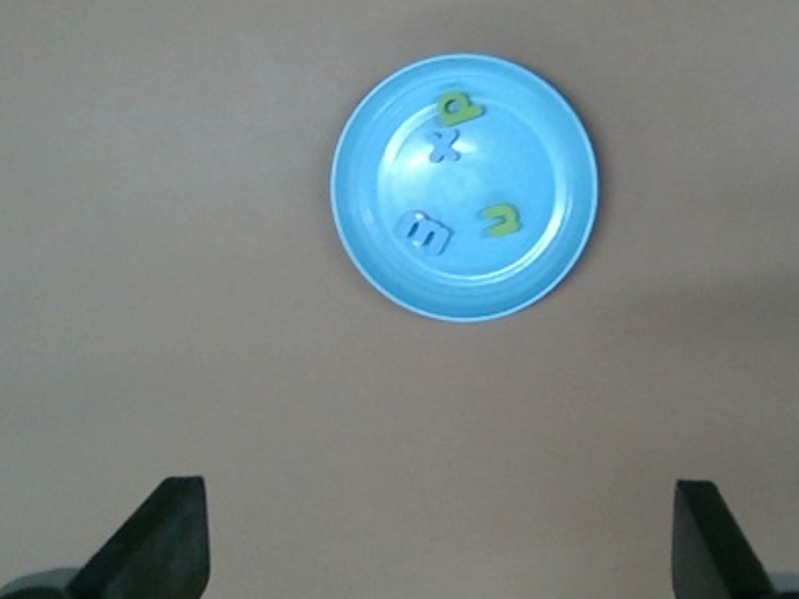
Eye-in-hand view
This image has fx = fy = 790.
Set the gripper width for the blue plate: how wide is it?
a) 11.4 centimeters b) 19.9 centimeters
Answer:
b)
